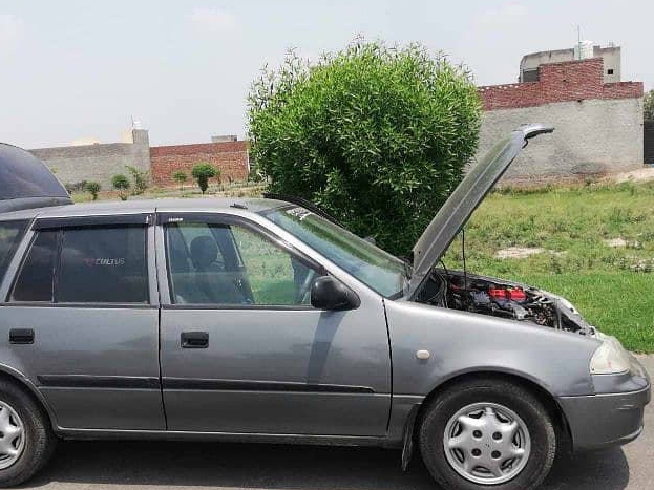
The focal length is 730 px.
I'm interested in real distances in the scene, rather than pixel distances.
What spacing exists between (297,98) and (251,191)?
2404cm

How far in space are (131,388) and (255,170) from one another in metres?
6.30

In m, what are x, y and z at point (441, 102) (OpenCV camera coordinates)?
(1.45, -1.81, 9.27)

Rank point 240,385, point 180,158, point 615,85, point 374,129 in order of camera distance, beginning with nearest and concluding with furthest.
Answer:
point 240,385, point 374,129, point 615,85, point 180,158

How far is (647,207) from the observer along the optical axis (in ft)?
62.8

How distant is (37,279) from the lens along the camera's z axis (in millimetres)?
4469

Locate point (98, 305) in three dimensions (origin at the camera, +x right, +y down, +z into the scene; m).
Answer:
(-1.39, 0.37, 4.34)

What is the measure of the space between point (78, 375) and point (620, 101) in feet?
83.1

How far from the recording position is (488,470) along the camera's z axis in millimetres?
4072

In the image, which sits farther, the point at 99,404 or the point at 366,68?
the point at 366,68

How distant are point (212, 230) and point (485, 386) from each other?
6.11ft

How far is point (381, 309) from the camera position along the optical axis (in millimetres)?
4109

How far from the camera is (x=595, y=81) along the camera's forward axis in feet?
85.5

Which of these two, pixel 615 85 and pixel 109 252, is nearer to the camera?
pixel 109 252

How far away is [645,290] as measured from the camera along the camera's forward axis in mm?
9139

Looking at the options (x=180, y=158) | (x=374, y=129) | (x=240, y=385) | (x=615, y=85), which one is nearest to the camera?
(x=240, y=385)

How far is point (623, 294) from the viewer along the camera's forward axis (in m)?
8.97

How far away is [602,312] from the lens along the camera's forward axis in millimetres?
8101

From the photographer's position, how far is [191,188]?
46.0m

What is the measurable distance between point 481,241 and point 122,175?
3337 centimetres

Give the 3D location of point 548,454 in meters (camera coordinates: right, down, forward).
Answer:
(1.20, 1.14, 4.02)

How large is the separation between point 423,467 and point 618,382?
132 centimetres

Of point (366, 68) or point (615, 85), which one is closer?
point (366, 68)
